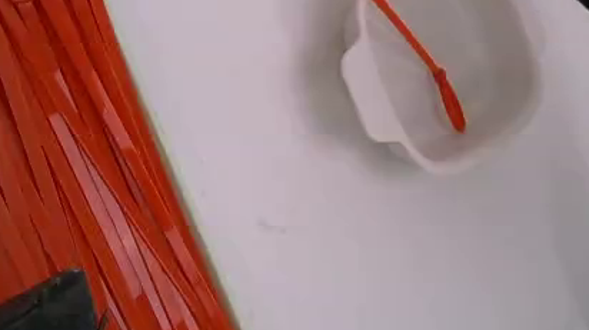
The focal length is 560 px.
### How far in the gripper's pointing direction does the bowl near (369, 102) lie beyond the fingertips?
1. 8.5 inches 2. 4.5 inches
1

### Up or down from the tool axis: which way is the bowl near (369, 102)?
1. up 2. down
2

